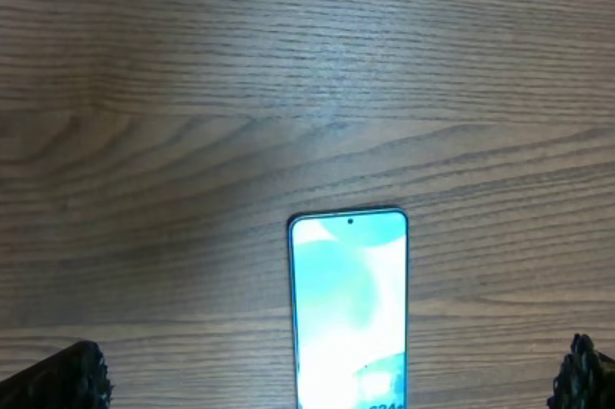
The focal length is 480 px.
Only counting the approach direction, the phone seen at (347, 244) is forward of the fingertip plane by 181 millimetres.
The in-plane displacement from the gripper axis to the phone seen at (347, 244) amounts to 4 millimetres to the right and 80 millimetres down.
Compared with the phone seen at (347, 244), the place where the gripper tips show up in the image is lower.
